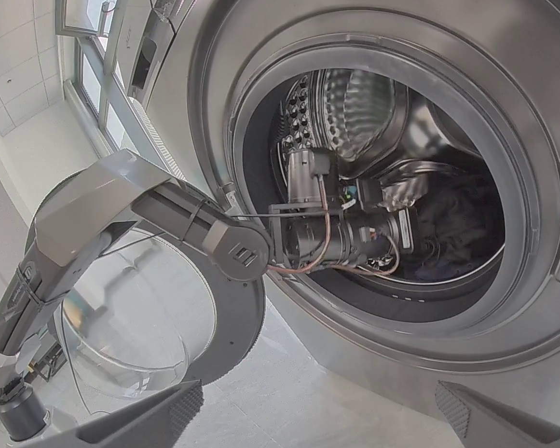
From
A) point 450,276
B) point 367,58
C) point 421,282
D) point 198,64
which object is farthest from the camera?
point 421,282

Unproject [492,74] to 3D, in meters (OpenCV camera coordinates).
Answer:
(0.106, -0.083, 0.093)

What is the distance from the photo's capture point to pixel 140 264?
0.352 metres

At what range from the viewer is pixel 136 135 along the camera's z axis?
236.5cm

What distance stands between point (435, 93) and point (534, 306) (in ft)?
0.590

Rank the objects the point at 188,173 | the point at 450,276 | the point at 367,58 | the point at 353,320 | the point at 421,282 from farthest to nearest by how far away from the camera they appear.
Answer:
1. the point at 188,173
2. the point at 353,320
3. the point at 421,282
4. the point at 450,276
5. the point at 367,58

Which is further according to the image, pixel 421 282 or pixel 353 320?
pixel 353 320

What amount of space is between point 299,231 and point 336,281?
6.27 inches

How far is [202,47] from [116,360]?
538 mm

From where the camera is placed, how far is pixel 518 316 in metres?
0.145

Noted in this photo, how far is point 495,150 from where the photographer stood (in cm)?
10.8

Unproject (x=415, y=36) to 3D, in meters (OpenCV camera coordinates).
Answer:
(0.070, -0.108, 0.111)

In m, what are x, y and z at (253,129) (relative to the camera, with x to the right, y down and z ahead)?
(-0.028, -0.099, 0.260)

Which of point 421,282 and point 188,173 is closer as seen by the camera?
point 421,282

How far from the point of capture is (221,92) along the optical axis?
0.822ft

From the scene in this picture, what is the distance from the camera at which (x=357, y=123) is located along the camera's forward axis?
1.571 feet

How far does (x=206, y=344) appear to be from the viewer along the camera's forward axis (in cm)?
41.5

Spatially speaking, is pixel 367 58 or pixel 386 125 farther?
pixel 386 125

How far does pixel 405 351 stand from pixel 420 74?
1.111 feet

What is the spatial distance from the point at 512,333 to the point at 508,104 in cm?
20.0

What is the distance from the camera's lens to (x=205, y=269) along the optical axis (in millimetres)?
374

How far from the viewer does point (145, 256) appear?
35.3 cm

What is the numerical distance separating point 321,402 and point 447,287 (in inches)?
18.45
